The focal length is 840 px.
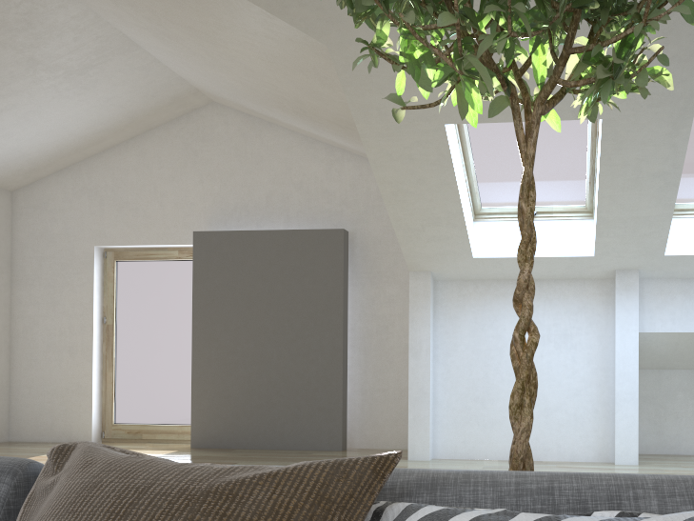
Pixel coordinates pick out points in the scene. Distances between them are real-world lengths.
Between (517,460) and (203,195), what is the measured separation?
8214mm

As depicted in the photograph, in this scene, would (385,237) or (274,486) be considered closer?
(274,486)

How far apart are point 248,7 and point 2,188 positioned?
224 inches

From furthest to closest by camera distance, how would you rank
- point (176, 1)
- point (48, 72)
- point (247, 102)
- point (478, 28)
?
point (247, 102) > point (48, 72) > point (176, 1) > point (478, 28)

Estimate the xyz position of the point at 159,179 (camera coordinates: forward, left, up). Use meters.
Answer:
(9.62, 2.00, 0.85)

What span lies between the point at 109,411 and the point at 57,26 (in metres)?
4.22

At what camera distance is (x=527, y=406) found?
1551 millimetres

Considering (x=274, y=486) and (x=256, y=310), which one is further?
(x=256, y=310)

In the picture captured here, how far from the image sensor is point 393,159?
6246 millimetres

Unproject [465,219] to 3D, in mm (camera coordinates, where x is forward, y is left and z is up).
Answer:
(6844, -953, 332)

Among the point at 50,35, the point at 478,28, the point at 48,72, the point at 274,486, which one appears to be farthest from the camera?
the point at 48,72

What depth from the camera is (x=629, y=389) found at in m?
7.10

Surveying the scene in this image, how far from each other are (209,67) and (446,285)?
2.78 m

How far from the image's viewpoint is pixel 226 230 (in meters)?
9.35

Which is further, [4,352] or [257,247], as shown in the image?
[4,352]

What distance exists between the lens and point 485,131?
645 cm

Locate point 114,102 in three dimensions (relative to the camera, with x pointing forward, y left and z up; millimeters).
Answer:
(8882, 2252, 1525)

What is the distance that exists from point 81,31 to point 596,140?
14.2 ft

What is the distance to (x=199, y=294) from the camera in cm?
900

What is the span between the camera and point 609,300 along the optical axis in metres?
7.40

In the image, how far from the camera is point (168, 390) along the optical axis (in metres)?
9.53

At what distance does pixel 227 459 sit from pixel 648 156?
4482mm

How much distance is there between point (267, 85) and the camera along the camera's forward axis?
7346mm
